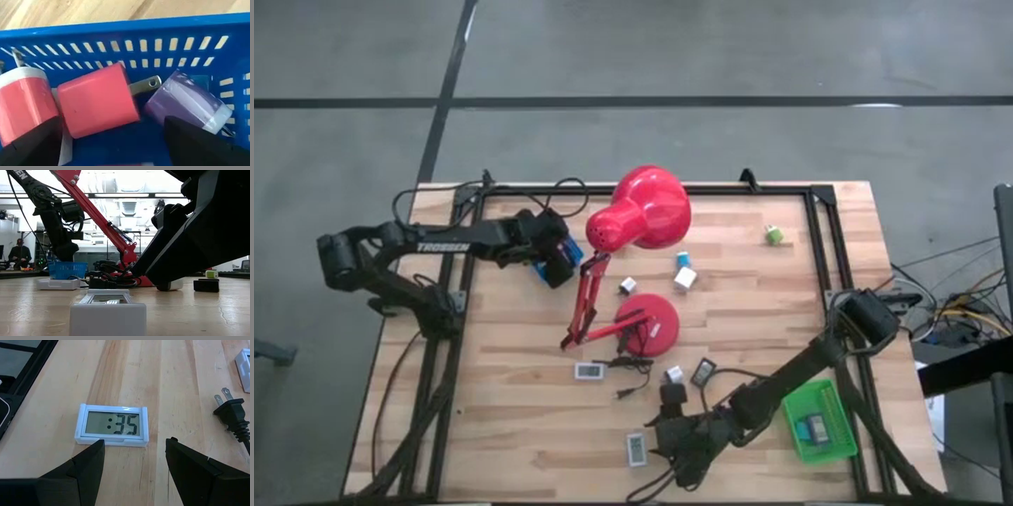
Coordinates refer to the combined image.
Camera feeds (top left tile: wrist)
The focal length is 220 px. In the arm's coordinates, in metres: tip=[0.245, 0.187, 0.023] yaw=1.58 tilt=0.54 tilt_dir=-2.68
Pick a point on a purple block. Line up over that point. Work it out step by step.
Purple block: pixel (188, 103)
Spot straight below the gripper: (116, 123)
Error right in the image ≈ 0.036 m
Error up in the image ≈ 0.011 m
Image right, in the arm's axes = (cos(yaw), sin(yaw)) = (cos(1.58), sin(1.58)) = (-0.009, 1.000)
Image up, in the arm's axes = (-sin(yaw), cos(yaw)) = (-1.000, -0.009)
Move = error right * image right + error up * image up = 0.036 * (-0.009, 1.000) + 0.011 * (-1.000, -0.009) = (-0.011, 0.036) m
Goal = tip + move = (0.245, 0.187) + (-0.011, 0.036) = (0.234, 0.223) m
Distance to move = sqrt((-0.011)^2 + 0.036^2) = 0.038 m
Lined up already (within 0.02 m)? 0.038 >= 0.02, so no
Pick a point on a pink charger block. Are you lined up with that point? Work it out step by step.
Pink charger block: pixel (96, 100)
Spot straight below the gripper: (116, 123)
Error right in the image ≈ -0.010 m
Error up in the image ≈ 0.013 m
Image right, in the arm's axes = (cos(yaw), sin(yaw)) = (cos(1.58), sin(1.58)) = (-0.009, 1.000)
Image up, in the arm's axes = (-sin(yaw), cos(yaw)) = (-1.000, -0.009)
Move = error right * image right + error up * image up = -0.010 * (-0.009, 1.000) + 0.013 * (-1.000, -0.009) = (-0.013, -0.010) m
Goal = tip + move = (0.245, 0.187) + (-0.013, -0.010) = (0.232, 0.177) m
Distance to move = sqrt((-0.013)^2 + (-0.010)^2) = 0.016 m
Lined up (within 0.02 m)? 0.016 < 0.02, so yes
